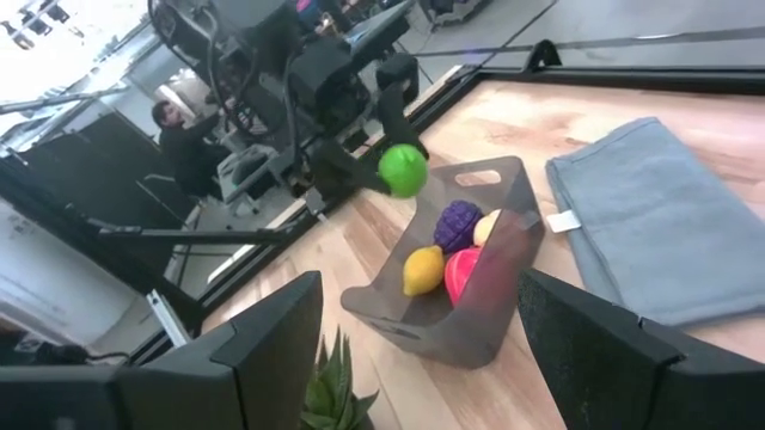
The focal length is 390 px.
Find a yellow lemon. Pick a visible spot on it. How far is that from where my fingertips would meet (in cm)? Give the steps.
Where the fingertips would meet: at (421, 282), depth ~ 10.9 cm
Yellow lemon: at (423, 266), depth ~ 40.9 cm
Forward = object depth - fingertip depth = 40.9 - 10.9 = 30.0 cm
Right of the fingertips ~ 3.1 cm
Down from the fingertips ~ 3.5 cm
Distance = sqrt(forward**2 + right**2 + down**2) = sqrt(30.0**2 + 3.1**2 + 3.5**2) = 30.4 cm
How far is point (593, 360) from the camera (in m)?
0.073
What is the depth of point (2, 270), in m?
3.316
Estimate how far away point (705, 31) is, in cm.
189.9
